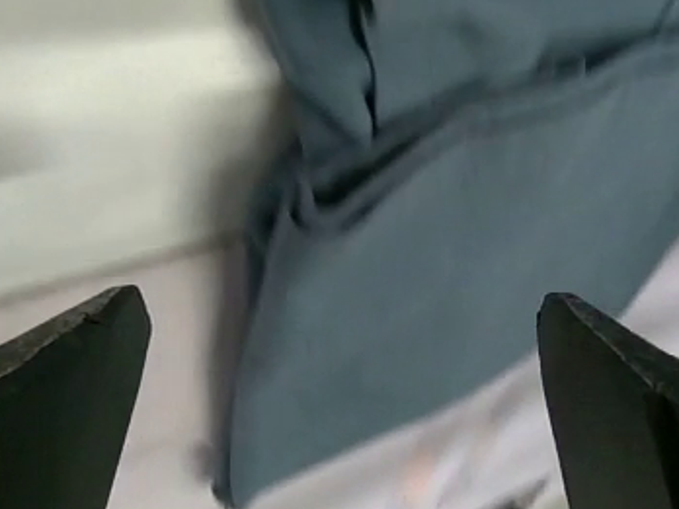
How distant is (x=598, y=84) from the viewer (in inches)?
9.35

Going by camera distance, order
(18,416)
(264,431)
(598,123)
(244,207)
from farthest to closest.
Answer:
(264,431) > (598,123) > (244,207) > (18,416)

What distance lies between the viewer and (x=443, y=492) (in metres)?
0.61

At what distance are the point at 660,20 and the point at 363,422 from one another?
201 millimetres

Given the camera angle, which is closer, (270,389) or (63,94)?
(63,94)

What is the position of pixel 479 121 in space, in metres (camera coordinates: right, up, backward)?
(0.039, 0.037, -0.210)

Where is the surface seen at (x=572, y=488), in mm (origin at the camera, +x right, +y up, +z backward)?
(39, -39, -127)

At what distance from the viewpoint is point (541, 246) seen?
0.30m

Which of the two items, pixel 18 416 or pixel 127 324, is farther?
pixel 127 324

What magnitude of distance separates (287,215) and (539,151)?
0.303 ft

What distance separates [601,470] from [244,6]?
121 millimetres

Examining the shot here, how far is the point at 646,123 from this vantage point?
11.11 inches

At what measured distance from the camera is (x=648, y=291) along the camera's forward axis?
21.62 inches

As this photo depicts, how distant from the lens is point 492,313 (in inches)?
12.68

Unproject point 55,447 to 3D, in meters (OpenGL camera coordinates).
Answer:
(-0.041, -0.028, -0.114)

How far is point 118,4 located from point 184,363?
0.13 m

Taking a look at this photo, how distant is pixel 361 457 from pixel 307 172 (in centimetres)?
28.6

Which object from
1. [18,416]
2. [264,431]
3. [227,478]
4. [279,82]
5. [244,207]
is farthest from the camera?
[227,478]

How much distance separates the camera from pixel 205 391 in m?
0.28

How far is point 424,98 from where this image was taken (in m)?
0.20

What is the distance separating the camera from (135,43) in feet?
0.53

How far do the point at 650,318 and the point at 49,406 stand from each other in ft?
1.89

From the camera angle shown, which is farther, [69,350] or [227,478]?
[227,478]
